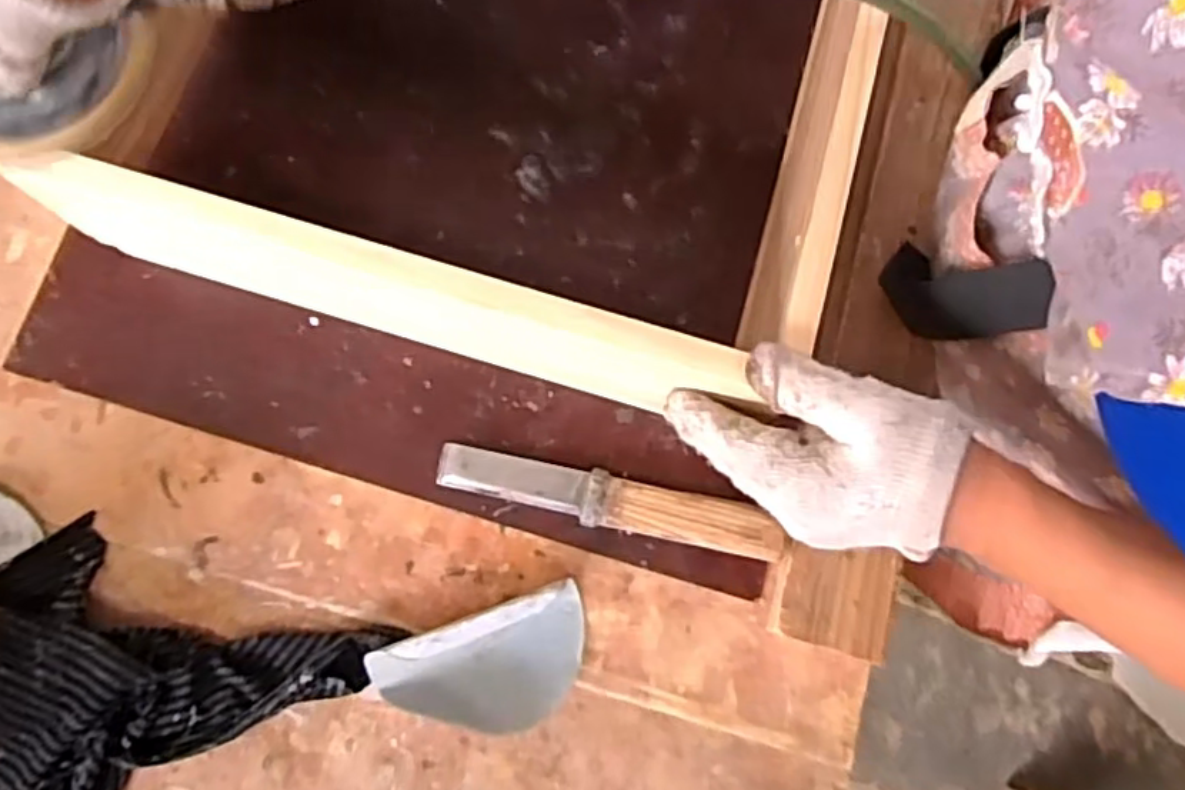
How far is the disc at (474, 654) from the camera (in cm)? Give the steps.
Endpoints: (364, 694), (584, 612)
Real size ≈ 12.5 cm
Apparent size = sqrt((584 - 364)^2 + (694 - 612)^2) = 235 px
Focal length ≈ 830 px
Depth = focal length * real size / apparent size = 830 * 12.5 / 235 = 44.1 cm
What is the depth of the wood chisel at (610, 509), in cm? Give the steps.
Endpoints: (437, 468), (781, 536)
Real size ≈ 19.9 cm
Apparent size = sqrt((781 - 437)^2 + (536 - 468)^2) = 351 px
Depth = focal length * real size / apparent size = 830 * 19.9 / 351 = 47.1 cm
